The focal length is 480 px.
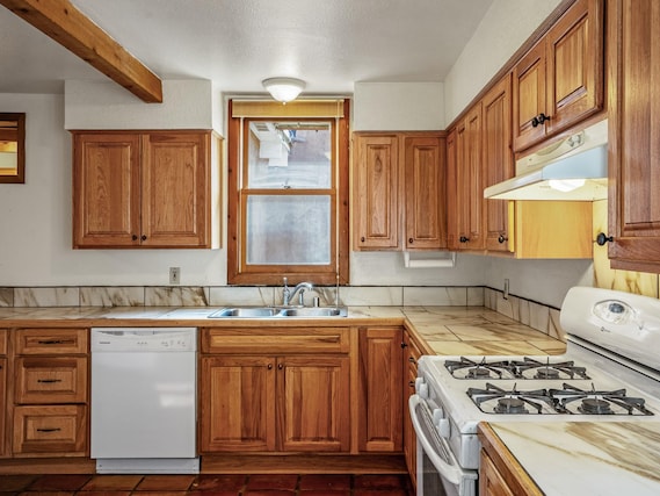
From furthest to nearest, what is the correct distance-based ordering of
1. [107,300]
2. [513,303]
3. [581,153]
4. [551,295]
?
[107,300] > [513,303] > [551,295] > [581,153]

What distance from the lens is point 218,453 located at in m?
2.87

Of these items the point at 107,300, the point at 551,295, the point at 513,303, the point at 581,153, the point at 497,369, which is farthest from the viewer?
the point at 107,300

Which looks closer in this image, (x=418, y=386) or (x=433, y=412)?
(x=433, y=412)

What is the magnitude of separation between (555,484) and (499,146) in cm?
151

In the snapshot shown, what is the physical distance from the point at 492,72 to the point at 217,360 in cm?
213

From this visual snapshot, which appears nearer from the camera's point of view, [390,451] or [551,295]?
[551,295]

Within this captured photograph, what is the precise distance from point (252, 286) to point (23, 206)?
170cm

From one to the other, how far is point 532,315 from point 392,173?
125cm

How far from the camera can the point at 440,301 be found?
11.2 ft

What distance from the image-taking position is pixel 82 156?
3179 millimetres

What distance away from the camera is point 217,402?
286 centimetres

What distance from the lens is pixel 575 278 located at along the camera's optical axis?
206cm

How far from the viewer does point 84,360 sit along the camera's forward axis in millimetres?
2848

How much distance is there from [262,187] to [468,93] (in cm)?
161

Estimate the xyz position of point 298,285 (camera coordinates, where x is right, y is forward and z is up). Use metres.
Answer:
(-0.22, 3.36, -0.26)

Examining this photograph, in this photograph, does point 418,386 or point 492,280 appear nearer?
point 418,386

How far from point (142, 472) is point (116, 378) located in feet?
1.90

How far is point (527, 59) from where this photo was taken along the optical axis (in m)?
1.77

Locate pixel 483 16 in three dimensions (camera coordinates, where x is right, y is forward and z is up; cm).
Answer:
(74, 230, 111)

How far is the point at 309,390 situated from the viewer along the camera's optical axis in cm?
286

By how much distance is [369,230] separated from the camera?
3170mm

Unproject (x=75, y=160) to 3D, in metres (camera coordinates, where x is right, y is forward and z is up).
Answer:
(-1.65, 3.18, 0.56)
